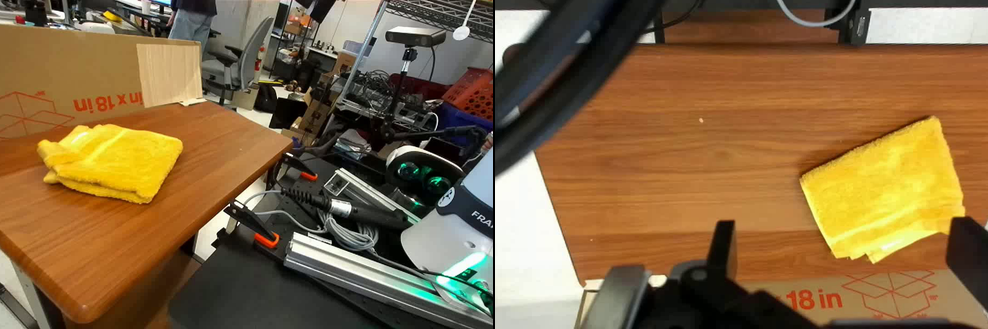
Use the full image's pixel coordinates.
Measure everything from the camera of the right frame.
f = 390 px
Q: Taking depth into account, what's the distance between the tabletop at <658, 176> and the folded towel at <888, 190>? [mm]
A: 291 millimeters
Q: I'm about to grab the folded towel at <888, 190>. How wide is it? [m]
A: 0.186 meters
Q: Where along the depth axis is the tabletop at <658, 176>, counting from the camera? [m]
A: 0.487 meters
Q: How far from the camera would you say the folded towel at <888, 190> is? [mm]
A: 507 millimeters
